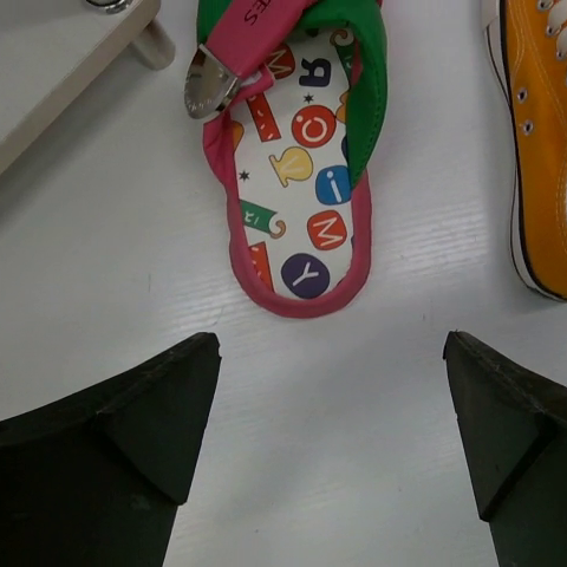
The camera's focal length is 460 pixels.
Q: Which vertical rule-of-thirds line is the orange sneaker at 562,53 farther from: left or right?
a) right b) left
A: b
Q: From the camera's view, if the gripper moved a little leftward, would the space between it and the orange sneaker at 562,53 get larger or smaller?
a) larger b) smaller
A: a
